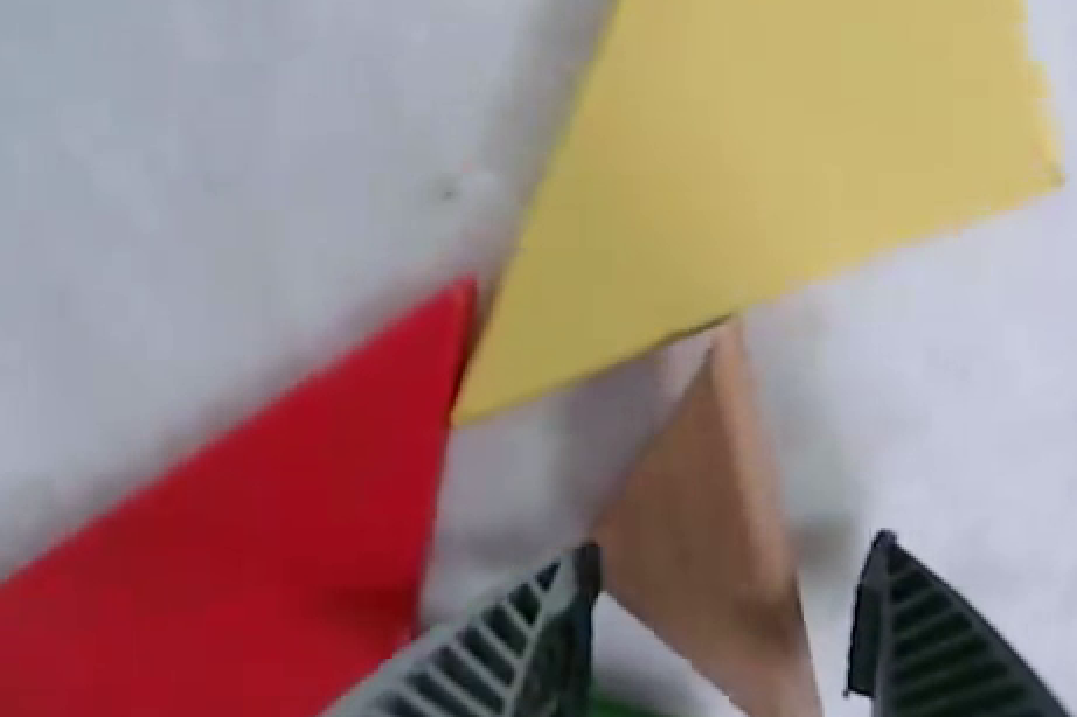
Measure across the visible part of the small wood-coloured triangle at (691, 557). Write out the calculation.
Physical size ≈ 2.1 cm
Endpoints: (604, 575), (785, 538)
Size in pixels = √((785 − 604)² + (575 − 538)²) = 185 px
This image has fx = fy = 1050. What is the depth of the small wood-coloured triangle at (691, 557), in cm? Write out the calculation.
Distance from the camera = focal length × physical size ÷ size in pixels = 1050 × 2.1 ÷ 185 = 11.9 cm
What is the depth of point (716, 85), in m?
0.10
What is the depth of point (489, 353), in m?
0.10
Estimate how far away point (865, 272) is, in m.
0.11
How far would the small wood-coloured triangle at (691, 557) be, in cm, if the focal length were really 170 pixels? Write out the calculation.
Distance from the camera = focal length × physical size ÷ size in pixels = 170 × 2.1 ÷ 185 = 1.9 cm
